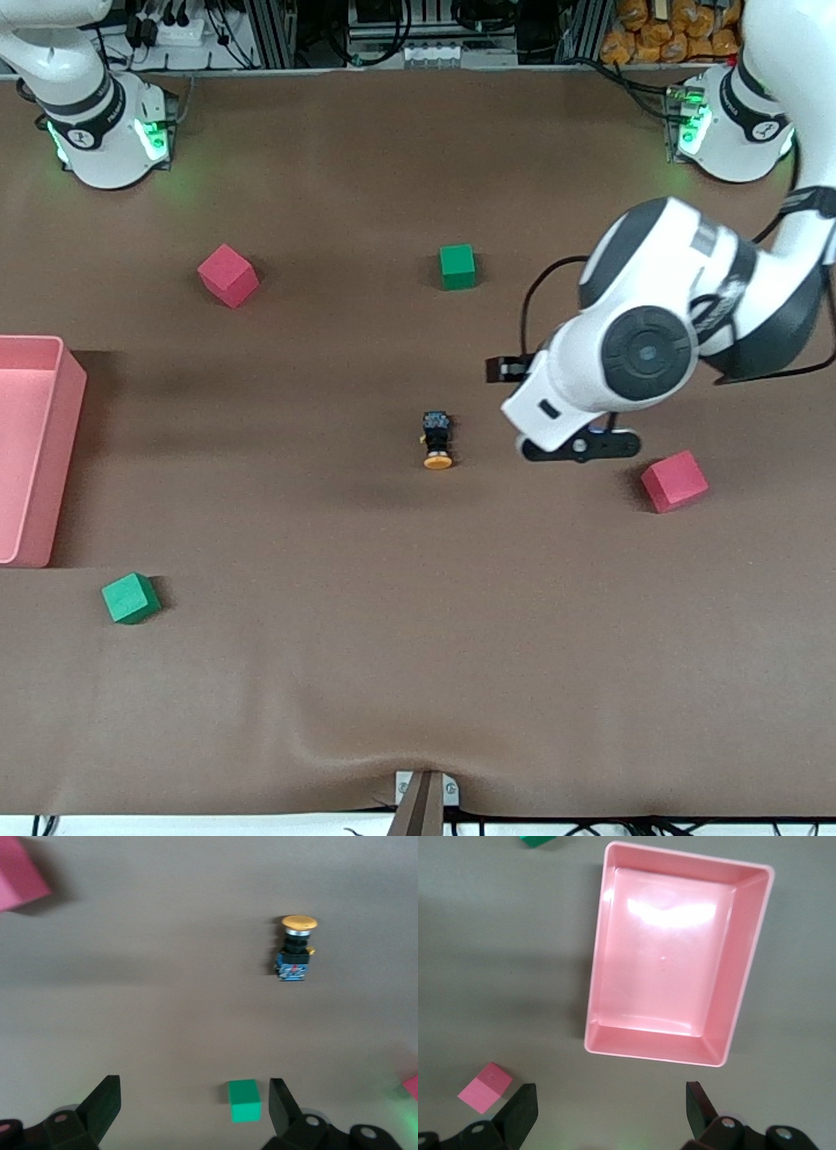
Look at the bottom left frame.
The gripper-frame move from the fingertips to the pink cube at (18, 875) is 17.6 cm left, 17.1 cm up and 9.5 cm forward.
